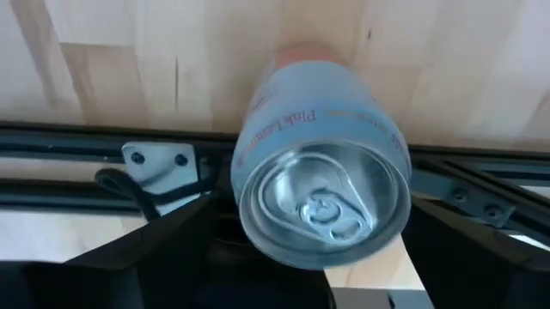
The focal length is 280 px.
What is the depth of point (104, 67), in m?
0.188
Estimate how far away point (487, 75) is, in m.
0.193
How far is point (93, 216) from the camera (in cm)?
25.8
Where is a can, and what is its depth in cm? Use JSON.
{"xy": [321, 160], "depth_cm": 8.4}
